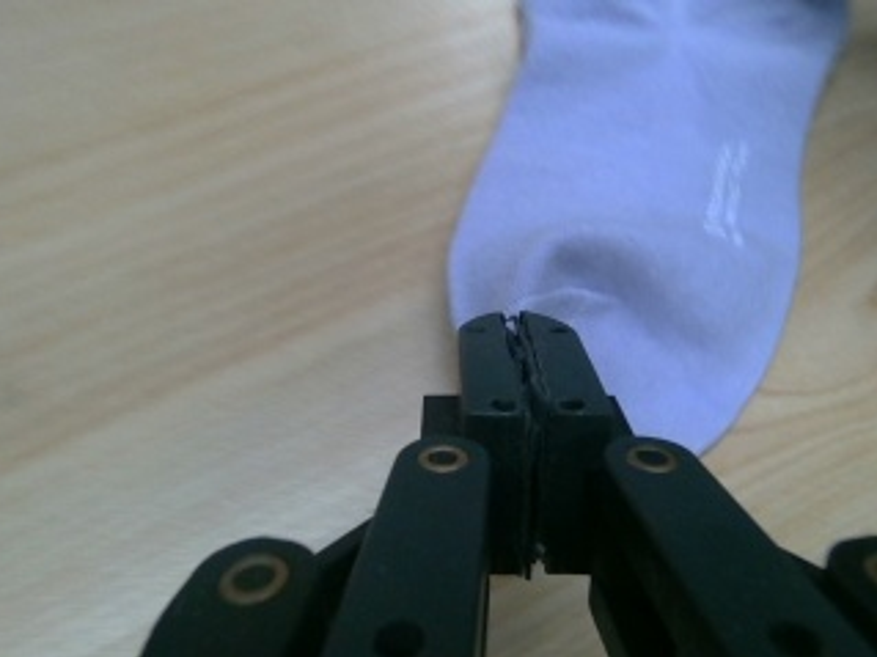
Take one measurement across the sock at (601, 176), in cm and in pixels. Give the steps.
Physical span ≈ 8.1 cm
Edge pixels: (493, 144), (799, 235)
Apparent span = √((799 - 493)² + (235 - 144)²) = 319 px
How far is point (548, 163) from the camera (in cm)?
15.3
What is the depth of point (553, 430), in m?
0.075
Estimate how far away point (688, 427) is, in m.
0.109
